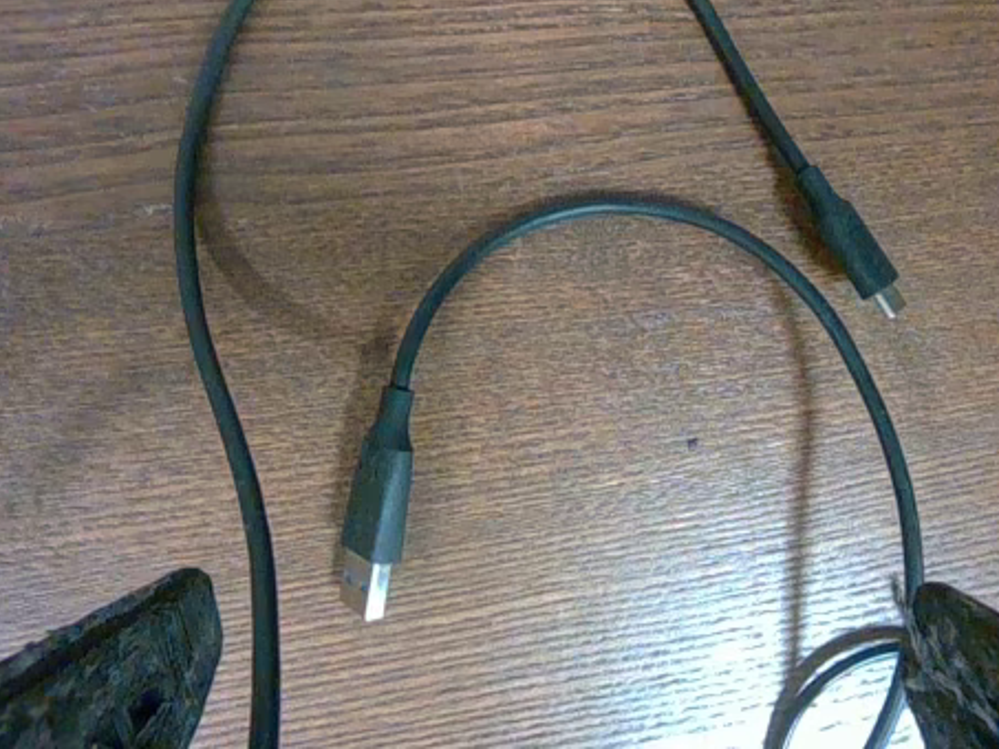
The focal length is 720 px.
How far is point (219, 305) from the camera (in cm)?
15.9
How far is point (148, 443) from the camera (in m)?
0.16
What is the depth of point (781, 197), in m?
0.18
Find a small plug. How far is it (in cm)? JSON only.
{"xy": [376, 520], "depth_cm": 15.7}
